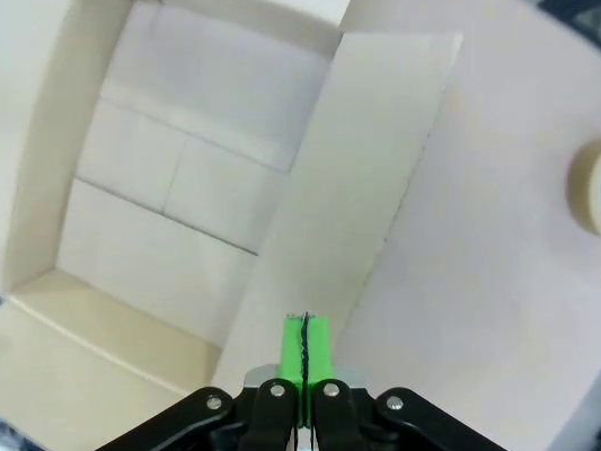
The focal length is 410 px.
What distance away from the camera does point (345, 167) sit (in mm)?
249

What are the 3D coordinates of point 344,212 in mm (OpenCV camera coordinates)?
(26, -8, 242)

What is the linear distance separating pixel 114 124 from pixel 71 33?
0.122 m

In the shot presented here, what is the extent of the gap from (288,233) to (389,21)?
0.247m

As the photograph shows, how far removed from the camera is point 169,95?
15.84 inches

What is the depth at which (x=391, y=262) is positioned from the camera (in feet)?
1.371

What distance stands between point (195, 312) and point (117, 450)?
379mm

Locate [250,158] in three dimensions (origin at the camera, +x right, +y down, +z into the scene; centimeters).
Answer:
(-5.0, -6.8, 40.8)

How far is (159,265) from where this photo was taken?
0.438 m

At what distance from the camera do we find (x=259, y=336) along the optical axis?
1.002ft

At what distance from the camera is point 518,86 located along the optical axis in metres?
0.372

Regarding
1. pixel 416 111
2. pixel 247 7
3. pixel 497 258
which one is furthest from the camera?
pixel 497 258

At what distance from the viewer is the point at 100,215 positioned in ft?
1.420

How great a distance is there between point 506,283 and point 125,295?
438mm

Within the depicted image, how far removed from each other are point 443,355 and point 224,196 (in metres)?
0.301

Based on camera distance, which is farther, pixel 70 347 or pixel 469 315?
pixel 469 315

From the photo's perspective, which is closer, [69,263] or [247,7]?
[247,7]

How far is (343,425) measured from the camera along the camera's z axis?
0.088 metres

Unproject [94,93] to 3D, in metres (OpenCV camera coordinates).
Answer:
(-0.227, -0.148, 0.397)

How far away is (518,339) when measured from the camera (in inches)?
16.61

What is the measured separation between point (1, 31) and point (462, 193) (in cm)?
46.8

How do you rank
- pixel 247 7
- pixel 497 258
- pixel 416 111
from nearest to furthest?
pixel 416 111
pixel 247 7
pixel 497 258
